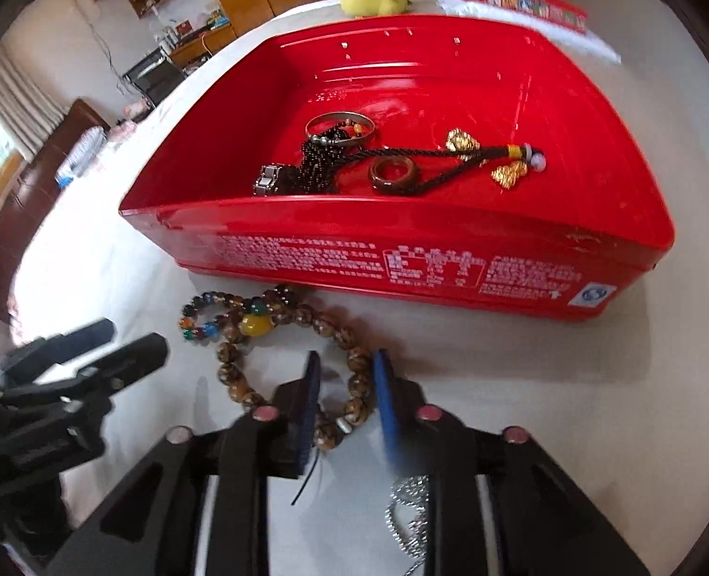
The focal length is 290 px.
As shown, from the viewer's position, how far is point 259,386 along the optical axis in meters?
0.129

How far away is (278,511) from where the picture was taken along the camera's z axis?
10.0 centimetres

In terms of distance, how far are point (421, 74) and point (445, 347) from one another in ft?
0.788

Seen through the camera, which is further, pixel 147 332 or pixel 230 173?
pixel 230 173

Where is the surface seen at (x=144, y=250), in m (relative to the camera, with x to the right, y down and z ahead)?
(-0.175, -0.032, 0.192)

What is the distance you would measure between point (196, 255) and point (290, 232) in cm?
7.3

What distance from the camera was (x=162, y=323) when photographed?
0.157m

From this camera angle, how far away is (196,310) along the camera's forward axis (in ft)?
0.506

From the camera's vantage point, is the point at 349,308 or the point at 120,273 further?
the point at 120,273

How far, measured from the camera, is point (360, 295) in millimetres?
137

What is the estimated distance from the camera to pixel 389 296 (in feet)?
0.422

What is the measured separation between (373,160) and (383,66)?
0.430ft

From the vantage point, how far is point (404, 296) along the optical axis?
0.404 ft

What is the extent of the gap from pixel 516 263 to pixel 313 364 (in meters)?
0.082

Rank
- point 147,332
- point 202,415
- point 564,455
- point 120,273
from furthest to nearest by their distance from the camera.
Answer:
point 120,273, point 147,332, point 202,415, point 564,455

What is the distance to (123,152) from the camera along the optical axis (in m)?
0.331

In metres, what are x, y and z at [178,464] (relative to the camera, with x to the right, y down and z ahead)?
(-0.044, 0.045, 0.053)

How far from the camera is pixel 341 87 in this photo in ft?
0.747

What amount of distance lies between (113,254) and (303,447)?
0.893 ft

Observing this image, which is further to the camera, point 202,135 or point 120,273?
point 120,273

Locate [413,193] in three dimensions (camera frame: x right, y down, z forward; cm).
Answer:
(3.3, -5.4, 15.4)

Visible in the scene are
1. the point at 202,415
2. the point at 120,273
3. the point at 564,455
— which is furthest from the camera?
the point at 120,273
